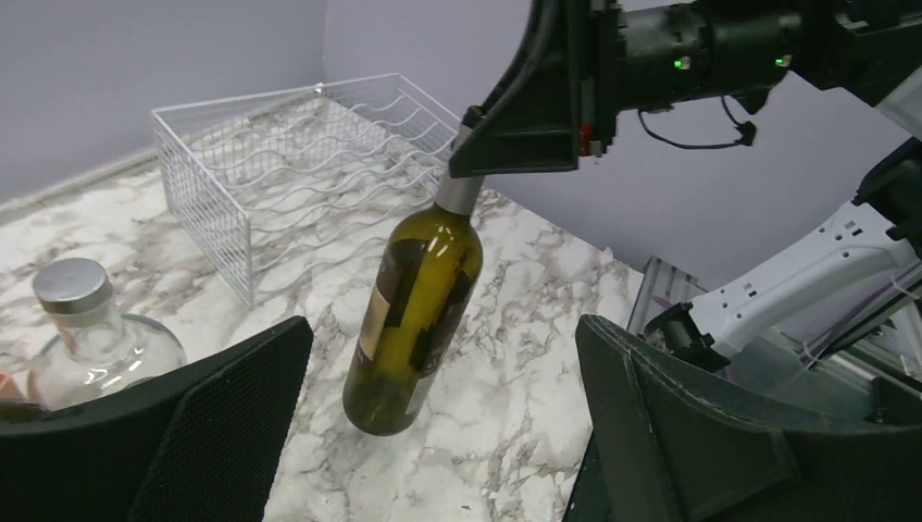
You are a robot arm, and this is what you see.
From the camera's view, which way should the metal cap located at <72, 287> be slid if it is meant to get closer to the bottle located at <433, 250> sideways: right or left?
right
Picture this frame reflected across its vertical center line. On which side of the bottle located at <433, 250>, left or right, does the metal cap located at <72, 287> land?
right
